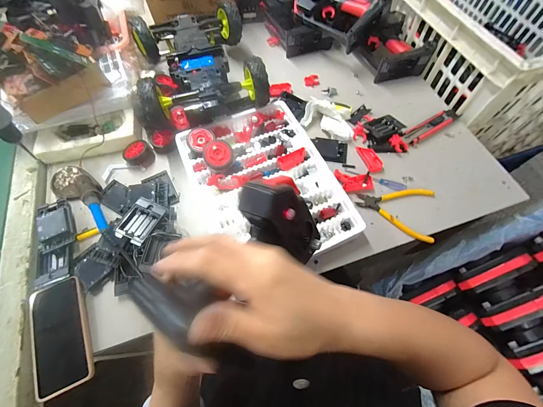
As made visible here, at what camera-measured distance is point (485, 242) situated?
0.531 meters

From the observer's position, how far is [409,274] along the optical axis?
589 millimetres

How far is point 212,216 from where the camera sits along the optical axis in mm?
490

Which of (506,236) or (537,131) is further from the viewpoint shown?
(537,131)

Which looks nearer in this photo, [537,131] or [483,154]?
[483,154]

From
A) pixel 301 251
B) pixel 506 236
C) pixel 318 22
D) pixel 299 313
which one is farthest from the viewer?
pixel 318 22

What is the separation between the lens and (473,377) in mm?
236

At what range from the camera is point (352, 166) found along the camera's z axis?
54.6 cm

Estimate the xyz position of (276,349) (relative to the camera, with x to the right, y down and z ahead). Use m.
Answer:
(0.003, 0.098, 0.172)

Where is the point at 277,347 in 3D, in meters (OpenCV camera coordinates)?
(0.004, 0.096, 0.171)

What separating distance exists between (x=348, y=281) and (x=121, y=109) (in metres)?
0.701

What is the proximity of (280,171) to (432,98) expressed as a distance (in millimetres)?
440

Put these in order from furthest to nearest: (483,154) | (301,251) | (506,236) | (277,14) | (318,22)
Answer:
(277,14) → (318,22) → (483,154) → (506,236) → (301,251)

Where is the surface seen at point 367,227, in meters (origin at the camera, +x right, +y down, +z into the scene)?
(0.183, 0.047, 0.491)

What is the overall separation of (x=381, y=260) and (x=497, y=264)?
0.831ft

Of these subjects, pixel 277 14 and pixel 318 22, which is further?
pixel 277 14

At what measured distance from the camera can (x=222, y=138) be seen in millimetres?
550

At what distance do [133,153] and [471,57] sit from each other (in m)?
0.742

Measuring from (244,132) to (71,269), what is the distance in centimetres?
40.0

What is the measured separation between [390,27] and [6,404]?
40.96 inches

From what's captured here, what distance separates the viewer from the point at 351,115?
1.993ft

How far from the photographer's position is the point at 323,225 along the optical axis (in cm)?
46.0

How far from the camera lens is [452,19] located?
0.564 m
